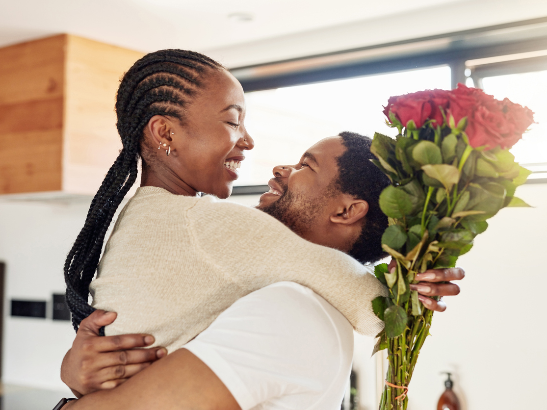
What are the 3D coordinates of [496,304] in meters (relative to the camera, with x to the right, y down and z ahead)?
(0.91, 0.41, 2.25)

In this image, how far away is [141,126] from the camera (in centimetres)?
105

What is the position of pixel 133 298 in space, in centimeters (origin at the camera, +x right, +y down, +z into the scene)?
(-22, 15, 86)

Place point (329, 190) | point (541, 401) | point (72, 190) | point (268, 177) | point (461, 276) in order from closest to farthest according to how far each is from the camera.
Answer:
1. point (461, 276)
2. point (329, 190)
3. point (541, 401)
4. point (72, 190)
5. point (268, 177)

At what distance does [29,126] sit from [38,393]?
1474 millimetres

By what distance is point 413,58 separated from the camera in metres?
2.56

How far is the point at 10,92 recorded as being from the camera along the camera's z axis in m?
2.70

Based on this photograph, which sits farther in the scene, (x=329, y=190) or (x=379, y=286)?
(x=329, y=190)

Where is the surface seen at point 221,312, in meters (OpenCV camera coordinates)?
(-0.08, 0.17, 0.89)

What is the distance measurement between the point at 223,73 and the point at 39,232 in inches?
103

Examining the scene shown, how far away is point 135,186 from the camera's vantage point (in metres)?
2.92

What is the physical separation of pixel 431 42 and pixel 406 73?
0.23 m

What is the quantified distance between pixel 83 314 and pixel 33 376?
2645 millimetres

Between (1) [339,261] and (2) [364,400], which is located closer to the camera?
(1) [339,261]

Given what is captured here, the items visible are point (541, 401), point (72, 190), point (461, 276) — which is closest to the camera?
point (461, 276)

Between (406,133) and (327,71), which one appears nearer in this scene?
(406,133)

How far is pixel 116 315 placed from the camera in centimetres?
88

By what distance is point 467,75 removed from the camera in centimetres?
248

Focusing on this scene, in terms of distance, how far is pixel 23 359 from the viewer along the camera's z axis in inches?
129

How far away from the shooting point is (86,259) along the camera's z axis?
105 cm

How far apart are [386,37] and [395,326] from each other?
1976 mm

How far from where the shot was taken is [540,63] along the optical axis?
2.33 metres

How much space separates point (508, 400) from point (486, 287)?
1.48 ft
